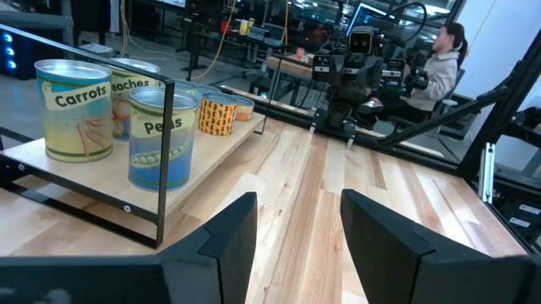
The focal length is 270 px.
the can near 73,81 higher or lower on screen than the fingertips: higher
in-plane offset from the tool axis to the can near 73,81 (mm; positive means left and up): [+212, +32]
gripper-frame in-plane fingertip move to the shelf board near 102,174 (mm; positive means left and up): [+202, -69]
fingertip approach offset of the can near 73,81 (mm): 186
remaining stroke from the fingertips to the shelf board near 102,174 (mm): 182
